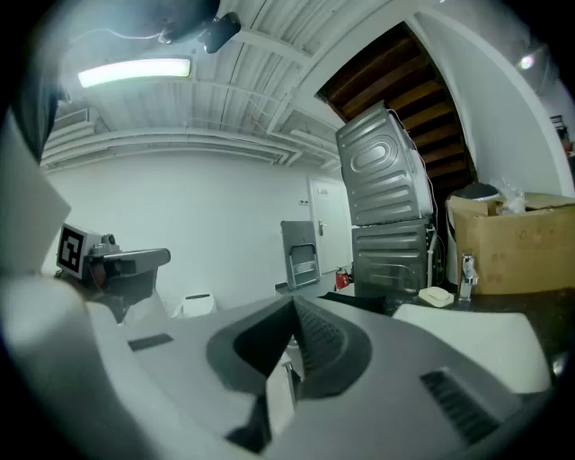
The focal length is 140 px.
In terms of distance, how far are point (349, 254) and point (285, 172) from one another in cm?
242.3

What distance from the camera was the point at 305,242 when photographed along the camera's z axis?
2.29m

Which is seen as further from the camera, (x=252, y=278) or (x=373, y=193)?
(x=252, y=278)

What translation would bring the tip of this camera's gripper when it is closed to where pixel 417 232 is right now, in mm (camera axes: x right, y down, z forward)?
(703, -28, 485)

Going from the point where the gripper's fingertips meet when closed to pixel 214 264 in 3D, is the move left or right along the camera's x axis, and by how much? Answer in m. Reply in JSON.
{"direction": "left", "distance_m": 1.062}

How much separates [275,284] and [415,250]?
6.514 feet

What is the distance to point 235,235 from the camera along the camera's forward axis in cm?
189.7

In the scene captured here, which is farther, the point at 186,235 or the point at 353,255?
the point at 186,235

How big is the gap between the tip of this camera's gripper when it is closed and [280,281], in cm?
226.0

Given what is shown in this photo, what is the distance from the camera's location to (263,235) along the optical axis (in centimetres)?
212.3

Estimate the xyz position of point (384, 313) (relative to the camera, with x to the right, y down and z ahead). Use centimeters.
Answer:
(30.4, 27.8, 34.7)

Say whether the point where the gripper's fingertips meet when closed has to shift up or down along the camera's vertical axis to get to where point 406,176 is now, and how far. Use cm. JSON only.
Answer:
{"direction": "up", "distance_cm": 35.0}

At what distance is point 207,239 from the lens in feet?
5.55

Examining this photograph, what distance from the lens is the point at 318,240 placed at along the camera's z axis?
2.71 metres

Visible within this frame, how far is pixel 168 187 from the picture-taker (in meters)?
1.46

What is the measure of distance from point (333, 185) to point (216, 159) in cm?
259.6

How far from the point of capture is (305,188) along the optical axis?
2684 mm

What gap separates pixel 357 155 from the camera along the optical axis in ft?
2.88

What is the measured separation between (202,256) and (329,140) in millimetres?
2714

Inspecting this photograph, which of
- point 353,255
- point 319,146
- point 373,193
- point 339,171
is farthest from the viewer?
point 339,171

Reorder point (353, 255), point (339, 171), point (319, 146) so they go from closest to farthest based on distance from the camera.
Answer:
point (353, 255), point (319, 146), point (339, 171)

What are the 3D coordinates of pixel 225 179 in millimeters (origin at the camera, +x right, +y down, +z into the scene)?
(-1022, -747, 1895)

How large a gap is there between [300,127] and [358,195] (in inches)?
66.08

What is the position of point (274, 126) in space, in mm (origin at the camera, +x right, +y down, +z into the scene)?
(-226, -1341, 1536)

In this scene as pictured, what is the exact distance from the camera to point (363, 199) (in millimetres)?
877

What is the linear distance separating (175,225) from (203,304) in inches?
42.62

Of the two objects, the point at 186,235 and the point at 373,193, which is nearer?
the point at 373,193
